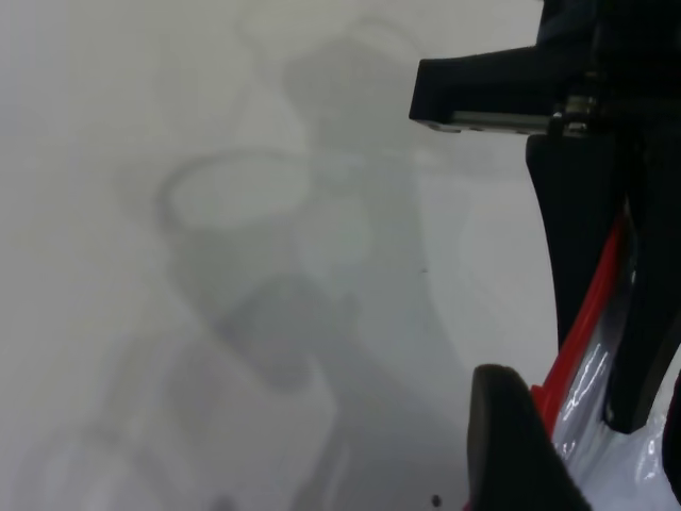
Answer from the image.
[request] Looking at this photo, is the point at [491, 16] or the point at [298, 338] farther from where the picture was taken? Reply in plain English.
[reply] Of the point at [491, 16] and the point at [298, 338], the one sitting further away is the point at [491, 16].
